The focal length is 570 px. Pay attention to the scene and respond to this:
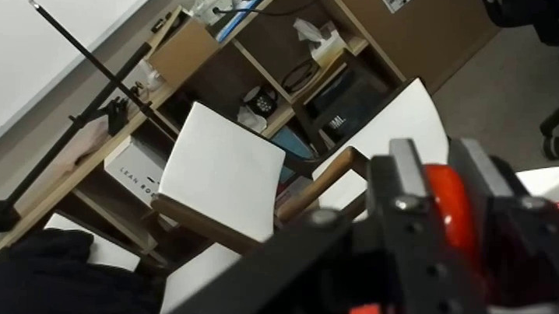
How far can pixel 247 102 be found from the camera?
2.280 metres

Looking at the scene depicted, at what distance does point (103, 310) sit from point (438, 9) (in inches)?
68.45

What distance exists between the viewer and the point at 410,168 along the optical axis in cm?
14.7

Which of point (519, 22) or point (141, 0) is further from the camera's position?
point (141, 0)

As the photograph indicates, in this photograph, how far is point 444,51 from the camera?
2478 millimetres

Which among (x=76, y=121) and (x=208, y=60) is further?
(x=76, y=121)

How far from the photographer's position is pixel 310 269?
106 mm

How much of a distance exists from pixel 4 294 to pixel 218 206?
84.9 cm

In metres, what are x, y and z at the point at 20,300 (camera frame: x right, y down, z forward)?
(-0.778, 0.430, 1.839)

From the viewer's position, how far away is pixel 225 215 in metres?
1.432

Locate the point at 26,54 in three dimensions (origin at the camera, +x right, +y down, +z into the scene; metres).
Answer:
(-1.042, -0.429, 2.440)

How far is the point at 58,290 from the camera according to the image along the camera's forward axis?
1.868 m

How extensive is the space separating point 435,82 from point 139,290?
4.912ft

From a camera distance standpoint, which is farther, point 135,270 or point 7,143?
point 7,143

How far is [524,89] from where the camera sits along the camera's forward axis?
2107 millimetres

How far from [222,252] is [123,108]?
74.5 centimetres

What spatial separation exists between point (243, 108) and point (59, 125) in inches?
33.89

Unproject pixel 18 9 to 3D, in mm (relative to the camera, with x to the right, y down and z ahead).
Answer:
(-1048, -599, 2363)

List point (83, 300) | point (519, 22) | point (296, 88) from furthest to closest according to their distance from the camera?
point (296, 88) > point (83, 300) > point (519, 22)

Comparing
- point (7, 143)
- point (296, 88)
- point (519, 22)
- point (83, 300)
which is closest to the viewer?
point (519, 22)

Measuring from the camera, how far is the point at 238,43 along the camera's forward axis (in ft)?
7.101

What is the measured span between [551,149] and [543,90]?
14.98 inches

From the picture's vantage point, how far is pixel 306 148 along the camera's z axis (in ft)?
7.044
